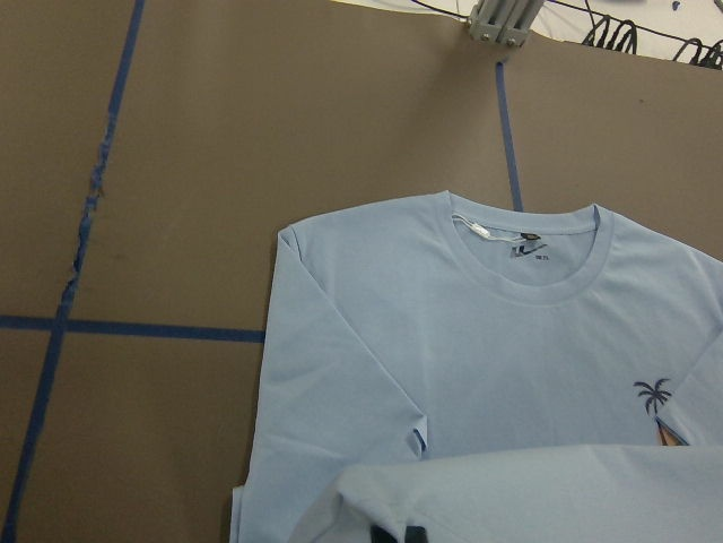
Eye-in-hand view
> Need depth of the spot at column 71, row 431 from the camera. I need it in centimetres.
Close to 37.6 centimetres.
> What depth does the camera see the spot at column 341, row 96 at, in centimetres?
55.3 centimetres from the camera.
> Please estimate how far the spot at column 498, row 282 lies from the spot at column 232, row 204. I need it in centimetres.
~25.6 centimetres
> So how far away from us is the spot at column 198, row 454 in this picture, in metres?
0.387 metres or so.
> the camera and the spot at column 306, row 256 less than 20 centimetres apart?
no
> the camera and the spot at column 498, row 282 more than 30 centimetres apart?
yes
